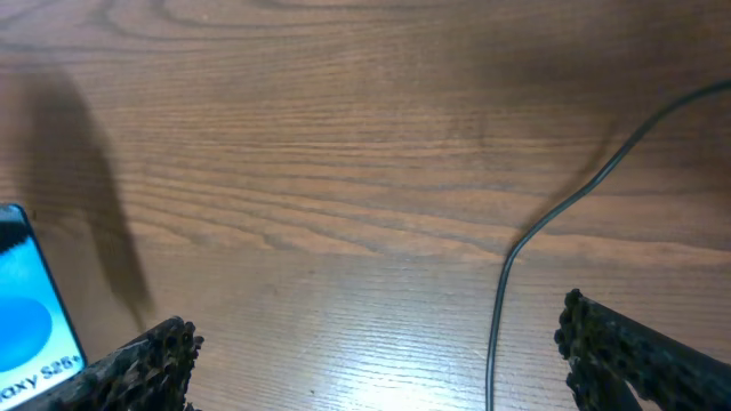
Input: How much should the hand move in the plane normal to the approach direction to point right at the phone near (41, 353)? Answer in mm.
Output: 246 mm left and 150 mm down
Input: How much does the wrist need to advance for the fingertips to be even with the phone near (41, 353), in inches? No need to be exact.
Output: 5 in
